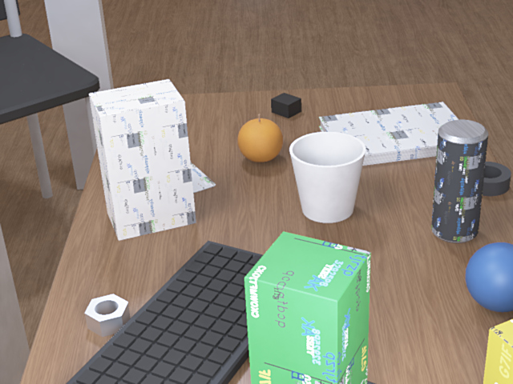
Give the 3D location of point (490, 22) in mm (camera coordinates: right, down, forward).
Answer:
(907, -659, 3365)

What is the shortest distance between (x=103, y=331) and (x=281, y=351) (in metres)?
0.285

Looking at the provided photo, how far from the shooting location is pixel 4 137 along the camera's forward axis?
2.686 metres

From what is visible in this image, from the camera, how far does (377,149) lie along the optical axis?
3.794 feet

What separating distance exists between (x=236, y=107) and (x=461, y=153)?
0.481m

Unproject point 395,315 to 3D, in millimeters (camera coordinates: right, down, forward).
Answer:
(141, 125, 880)

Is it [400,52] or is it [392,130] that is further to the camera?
[400,52]

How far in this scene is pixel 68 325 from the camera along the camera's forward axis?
891 millimetres

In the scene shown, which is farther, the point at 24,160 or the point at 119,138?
the point at 24,160

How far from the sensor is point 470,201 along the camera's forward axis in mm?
954

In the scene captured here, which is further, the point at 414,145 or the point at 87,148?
the point at 87,148

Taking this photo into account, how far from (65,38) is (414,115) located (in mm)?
1186

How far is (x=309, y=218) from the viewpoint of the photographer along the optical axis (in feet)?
3.422

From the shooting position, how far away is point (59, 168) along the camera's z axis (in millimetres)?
2496

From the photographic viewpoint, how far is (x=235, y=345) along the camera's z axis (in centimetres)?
82.6

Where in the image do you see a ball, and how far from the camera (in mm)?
[492,277], 840 mm

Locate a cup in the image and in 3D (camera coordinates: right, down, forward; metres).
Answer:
[327, 182], at (0.081, -0.011, 0.996)

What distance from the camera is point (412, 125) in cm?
121.3

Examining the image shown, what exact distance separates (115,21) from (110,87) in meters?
1.428
